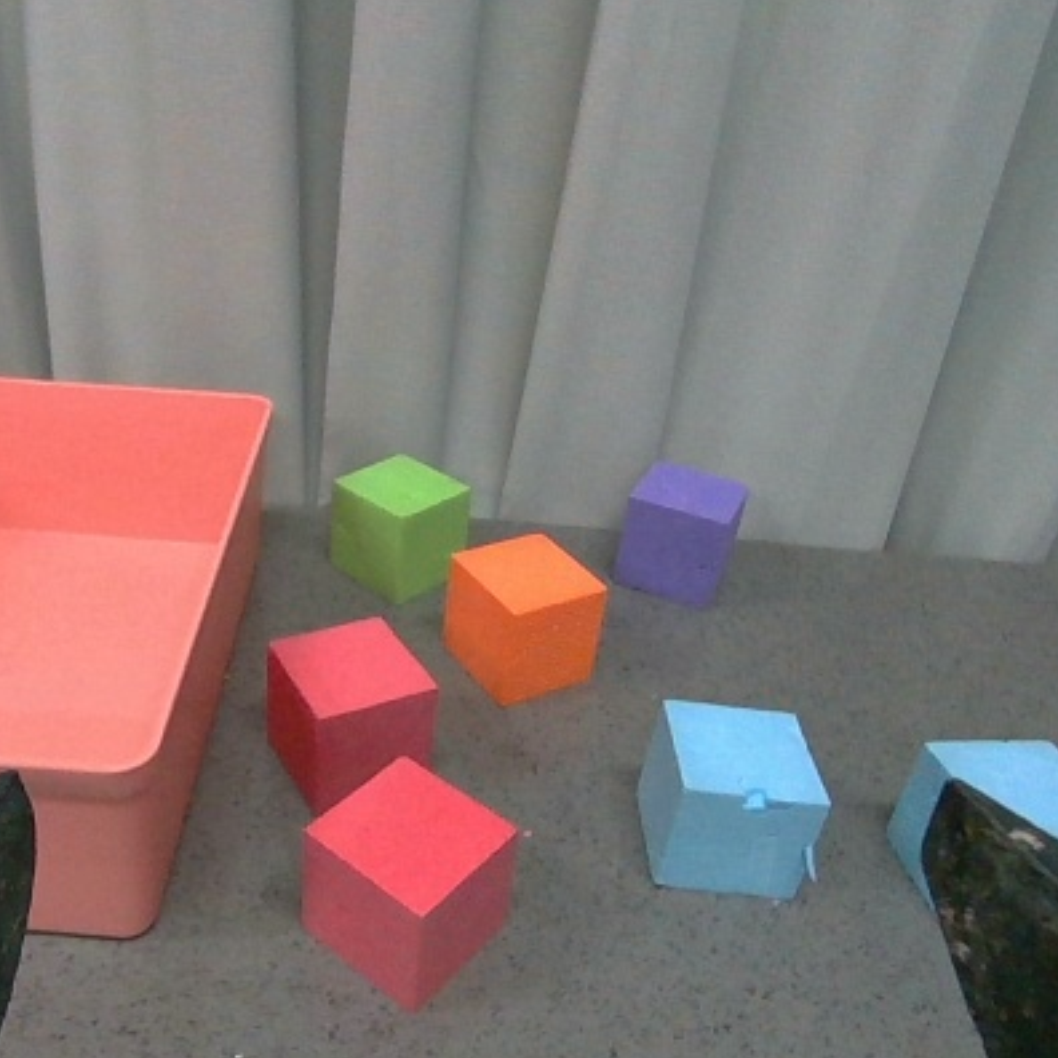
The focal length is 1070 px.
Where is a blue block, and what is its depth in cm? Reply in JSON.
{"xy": [733, 792], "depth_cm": 43.0}
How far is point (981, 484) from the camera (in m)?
0.703
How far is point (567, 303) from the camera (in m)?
0.647
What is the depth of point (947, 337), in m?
0.645
